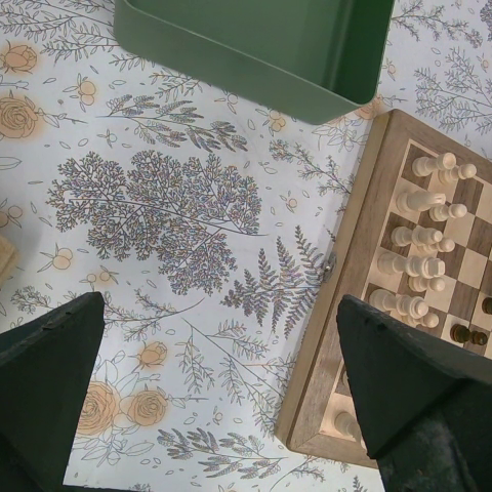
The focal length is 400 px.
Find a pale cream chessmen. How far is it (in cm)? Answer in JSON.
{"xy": [424, 166], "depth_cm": 32.9}
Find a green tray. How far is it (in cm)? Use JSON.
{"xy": [304, 58], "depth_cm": 32.4}
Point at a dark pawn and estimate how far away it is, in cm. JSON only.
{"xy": [459, 333], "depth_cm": 34.8}
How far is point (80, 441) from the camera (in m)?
0.28
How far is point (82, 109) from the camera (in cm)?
27.1
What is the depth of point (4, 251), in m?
0.21
